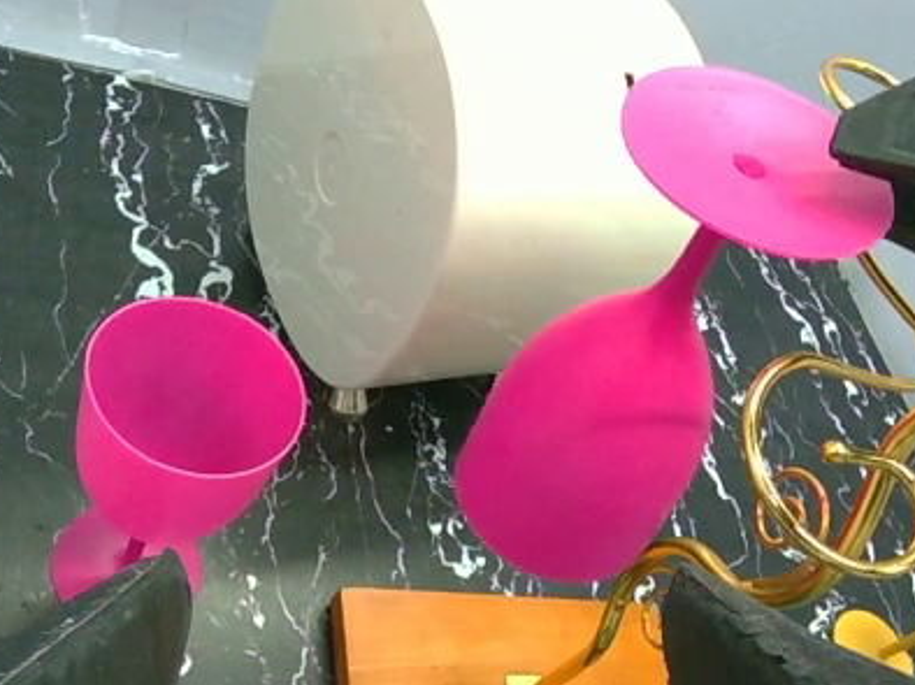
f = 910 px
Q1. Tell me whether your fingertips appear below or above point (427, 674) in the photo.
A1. Above

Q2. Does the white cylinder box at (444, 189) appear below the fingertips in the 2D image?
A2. No

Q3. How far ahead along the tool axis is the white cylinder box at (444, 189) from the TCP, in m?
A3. Around 0.274m

